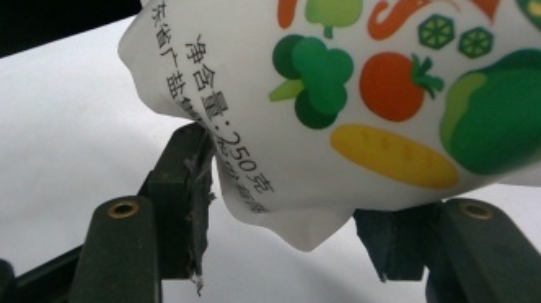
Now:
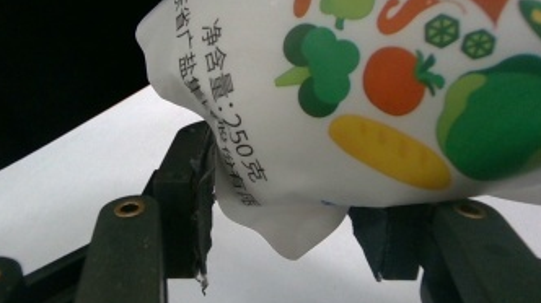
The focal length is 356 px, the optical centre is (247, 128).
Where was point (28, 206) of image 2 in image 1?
out of view
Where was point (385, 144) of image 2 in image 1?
moved
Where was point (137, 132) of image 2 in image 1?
[112, 61]
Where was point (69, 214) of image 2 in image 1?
[24, 130]
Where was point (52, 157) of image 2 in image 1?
[14, 69]
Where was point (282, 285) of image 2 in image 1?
[243, 238]
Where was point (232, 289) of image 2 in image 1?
hidden
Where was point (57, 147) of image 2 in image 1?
[21, 60]
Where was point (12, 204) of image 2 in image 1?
out of view
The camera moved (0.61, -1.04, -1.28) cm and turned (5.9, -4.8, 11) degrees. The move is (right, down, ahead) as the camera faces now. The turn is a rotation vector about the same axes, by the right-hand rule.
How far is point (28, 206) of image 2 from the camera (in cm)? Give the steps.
Match in image 1: out of view, so can't triangulate
Estimated depth: about 29.6 cm
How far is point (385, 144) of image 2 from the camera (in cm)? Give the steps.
Match in image 1: it moved, so can't triangulate
Estimated depth: about 6.5 cm
